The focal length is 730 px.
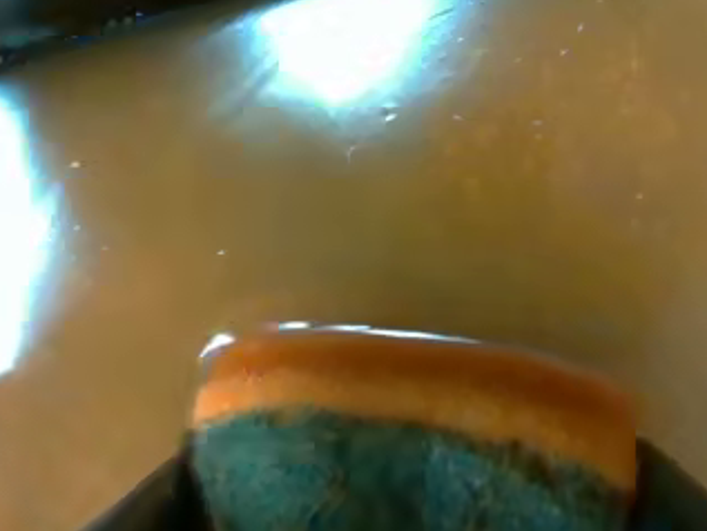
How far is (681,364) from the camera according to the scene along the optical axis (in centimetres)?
10.1

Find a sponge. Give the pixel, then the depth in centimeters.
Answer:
[411, 411], 8.0 centimeters

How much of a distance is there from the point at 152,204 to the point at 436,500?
58 millimetres

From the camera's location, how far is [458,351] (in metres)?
0.09

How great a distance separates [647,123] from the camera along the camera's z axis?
3.84 inches

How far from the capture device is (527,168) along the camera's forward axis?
0.329 feet

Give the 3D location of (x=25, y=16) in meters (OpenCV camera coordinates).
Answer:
(-0.045, -0.034, 0.102)

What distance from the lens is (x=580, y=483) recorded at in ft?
0.26

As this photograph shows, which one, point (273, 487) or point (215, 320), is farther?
point (215, 320)

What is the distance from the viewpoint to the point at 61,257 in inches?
4.30

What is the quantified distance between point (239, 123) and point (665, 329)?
0.222 ft

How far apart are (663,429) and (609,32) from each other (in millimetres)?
58

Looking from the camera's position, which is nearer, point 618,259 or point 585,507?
point 585,507

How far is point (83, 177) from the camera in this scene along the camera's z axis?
10.7cm

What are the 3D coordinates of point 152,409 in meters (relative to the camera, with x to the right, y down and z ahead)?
(-0.029, 0.021, 0.111)

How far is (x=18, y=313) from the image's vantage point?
0.11m
